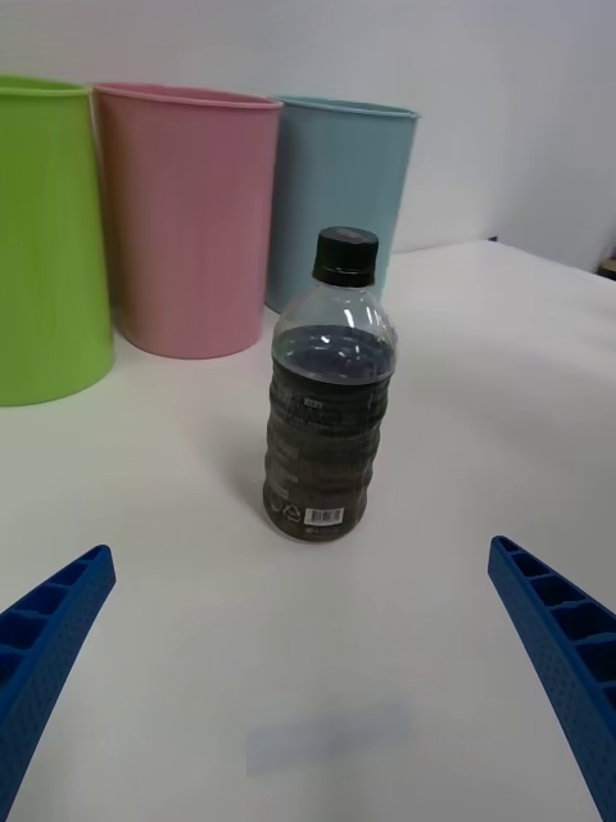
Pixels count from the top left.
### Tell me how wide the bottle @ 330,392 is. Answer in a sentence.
The bottle @ 330,392 has a width of 6.3cm.

